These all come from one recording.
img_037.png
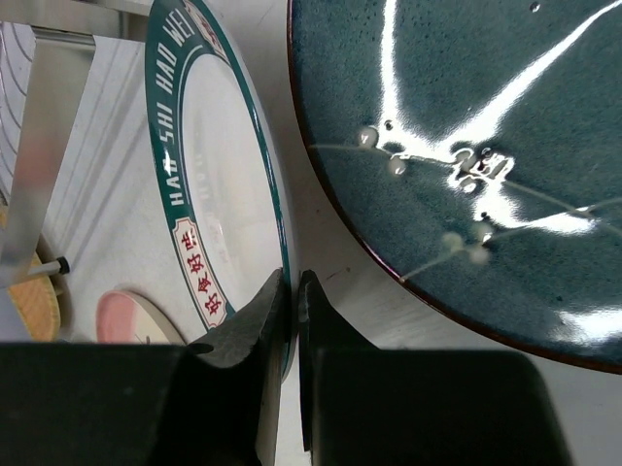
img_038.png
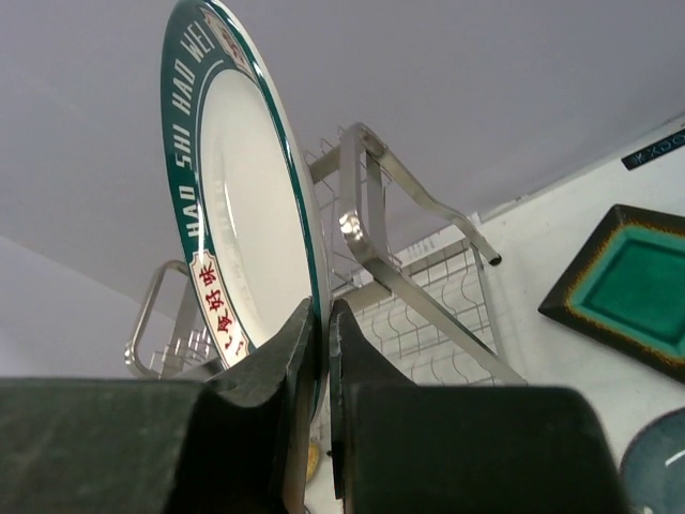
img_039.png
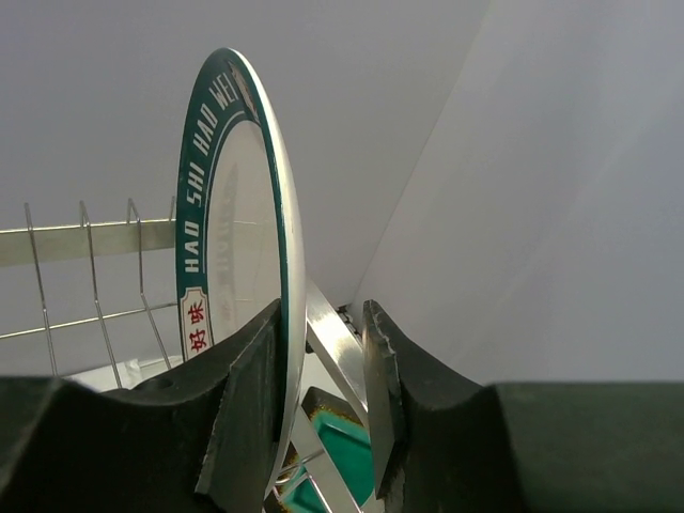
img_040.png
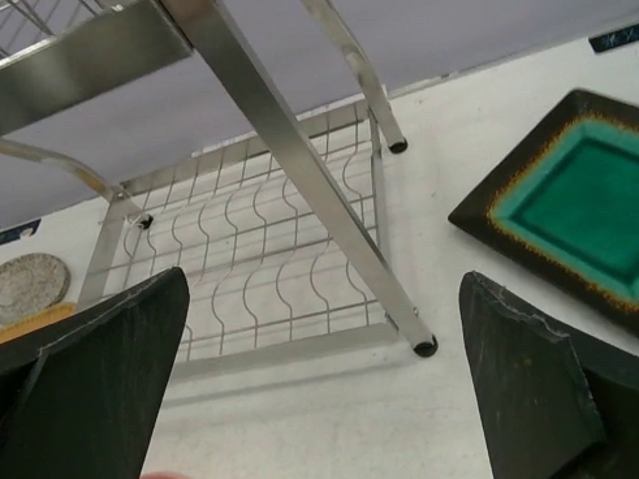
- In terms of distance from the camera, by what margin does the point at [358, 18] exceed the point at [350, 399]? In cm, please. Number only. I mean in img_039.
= 26.8
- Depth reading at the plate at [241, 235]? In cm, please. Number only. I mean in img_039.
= 22.4
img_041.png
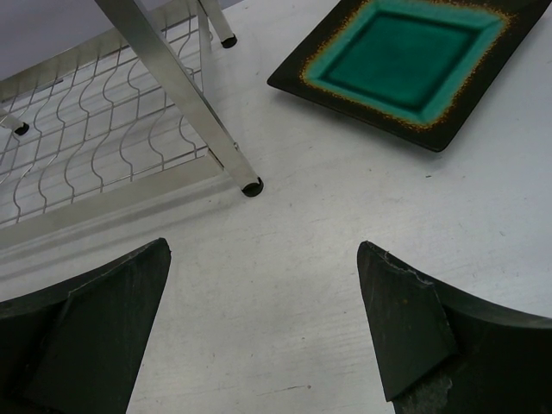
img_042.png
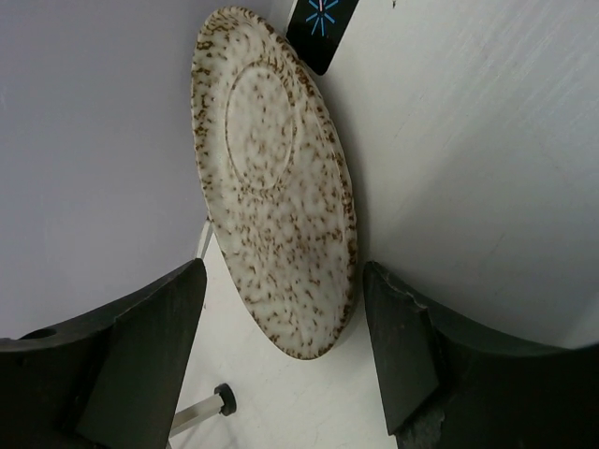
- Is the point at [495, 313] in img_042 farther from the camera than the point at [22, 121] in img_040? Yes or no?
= No.
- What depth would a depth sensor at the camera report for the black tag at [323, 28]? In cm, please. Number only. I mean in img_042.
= 14.8
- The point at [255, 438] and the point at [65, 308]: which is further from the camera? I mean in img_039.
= point at [65, 308]
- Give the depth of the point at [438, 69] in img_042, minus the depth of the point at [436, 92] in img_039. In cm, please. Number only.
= -48.6
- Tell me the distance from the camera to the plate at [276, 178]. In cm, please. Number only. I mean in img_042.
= 17.9
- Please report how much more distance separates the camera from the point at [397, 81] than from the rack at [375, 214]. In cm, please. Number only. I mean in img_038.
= 21.3
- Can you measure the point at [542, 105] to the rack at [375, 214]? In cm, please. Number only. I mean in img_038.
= 43.0
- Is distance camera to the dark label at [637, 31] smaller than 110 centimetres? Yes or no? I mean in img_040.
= Yes.
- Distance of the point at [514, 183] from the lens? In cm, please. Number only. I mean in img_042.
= 10.2
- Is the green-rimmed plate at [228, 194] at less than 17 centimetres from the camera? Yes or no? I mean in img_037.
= No.
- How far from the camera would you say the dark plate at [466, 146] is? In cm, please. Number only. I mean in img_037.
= 14.1
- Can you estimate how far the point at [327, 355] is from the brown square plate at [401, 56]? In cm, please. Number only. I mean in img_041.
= 30.8
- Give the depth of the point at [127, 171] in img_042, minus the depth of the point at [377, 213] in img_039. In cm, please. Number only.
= -46.6
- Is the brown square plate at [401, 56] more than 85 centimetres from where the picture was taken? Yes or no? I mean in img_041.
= No.
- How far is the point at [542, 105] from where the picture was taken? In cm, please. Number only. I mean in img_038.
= 67.2
